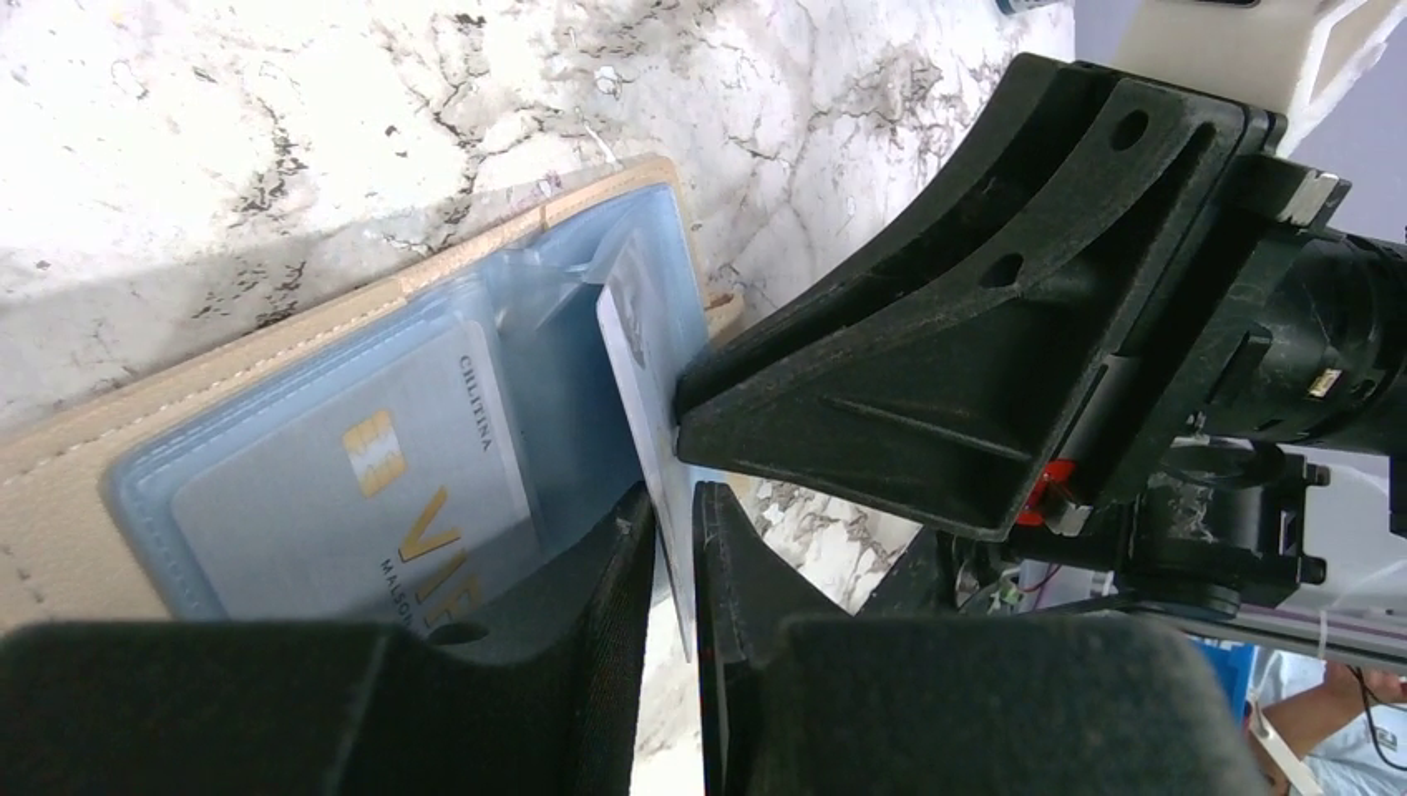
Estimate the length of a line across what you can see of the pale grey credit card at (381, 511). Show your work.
Actual size ≈ 5.8 cm
Endpoints: (221, 600), (513, 440)
Size in the image = √((513 - 221)² + (600 - 440)²) = 333 px
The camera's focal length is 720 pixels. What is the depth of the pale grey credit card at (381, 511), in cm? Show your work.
Distance = focal length × actual size / size in the image = 720 × 5.8 / 333 = 12.5 cm
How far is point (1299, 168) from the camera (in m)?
0.123
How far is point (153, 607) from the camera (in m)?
0.105
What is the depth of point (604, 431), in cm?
17.2
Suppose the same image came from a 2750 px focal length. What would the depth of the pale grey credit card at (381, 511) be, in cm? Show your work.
Distance = focal length × actual size / size in the image = 2750 × 5.8 / 333 = 47.9 cm
